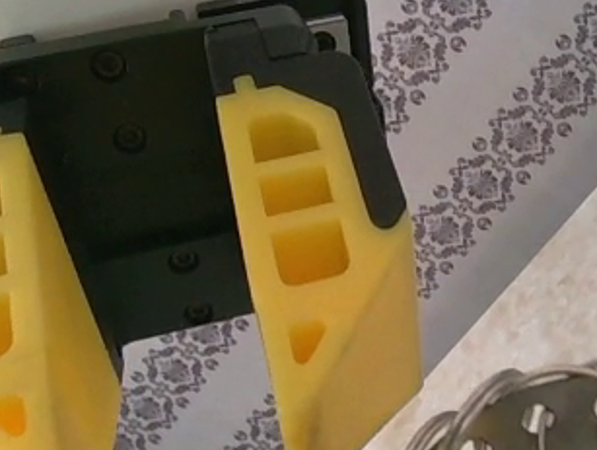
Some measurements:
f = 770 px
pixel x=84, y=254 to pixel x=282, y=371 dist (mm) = 78
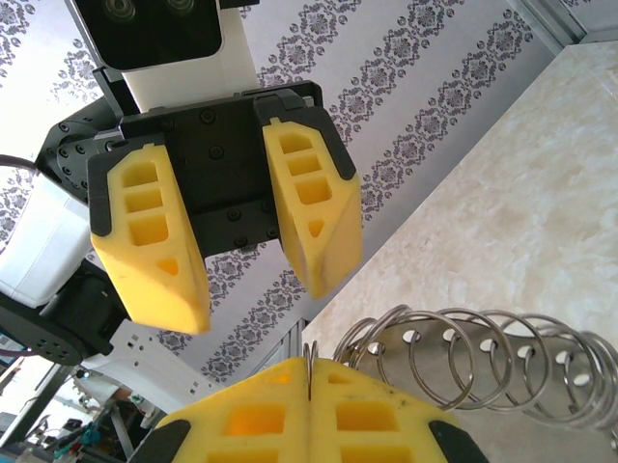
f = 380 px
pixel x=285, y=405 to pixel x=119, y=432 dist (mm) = 4079
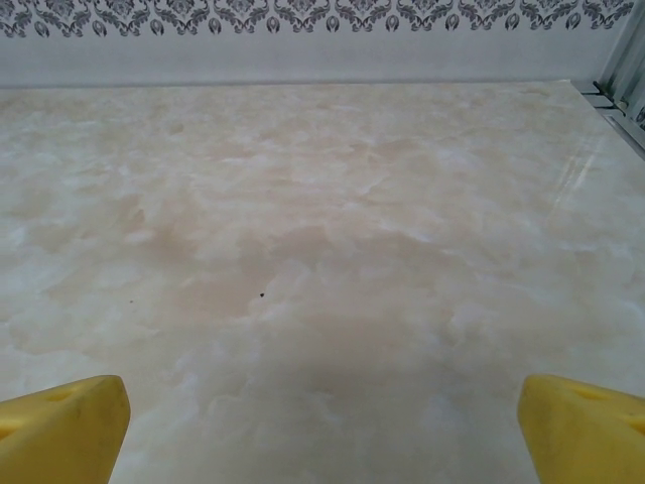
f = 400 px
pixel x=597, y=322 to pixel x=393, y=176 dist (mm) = 153
